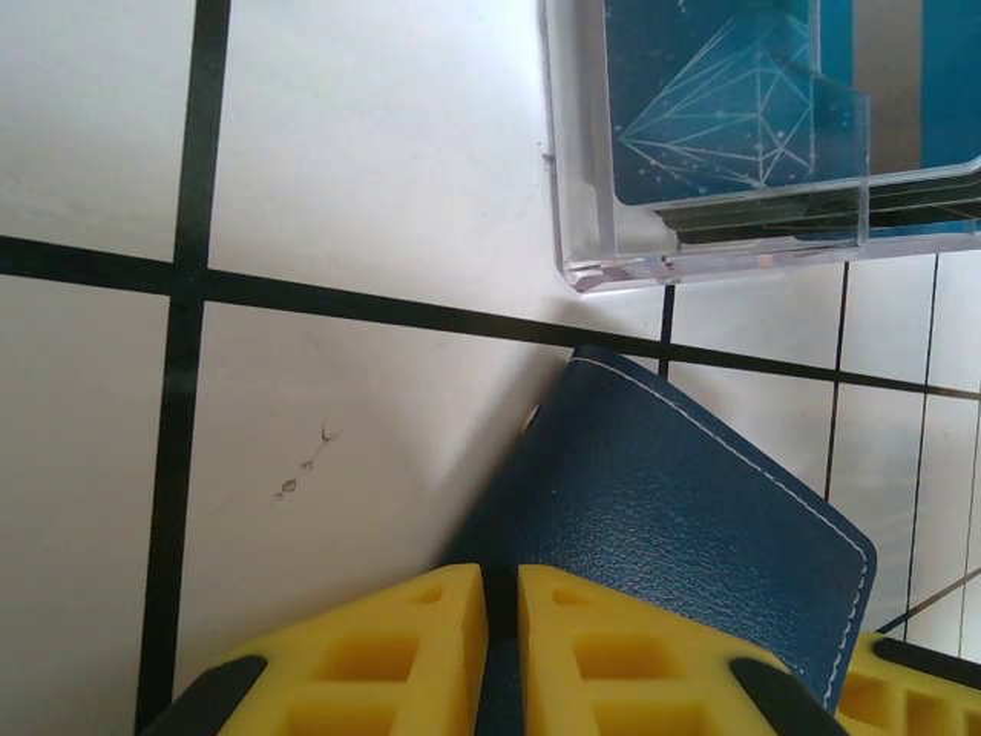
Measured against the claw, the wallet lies right.
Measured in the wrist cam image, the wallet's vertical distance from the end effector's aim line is 10 mm up.
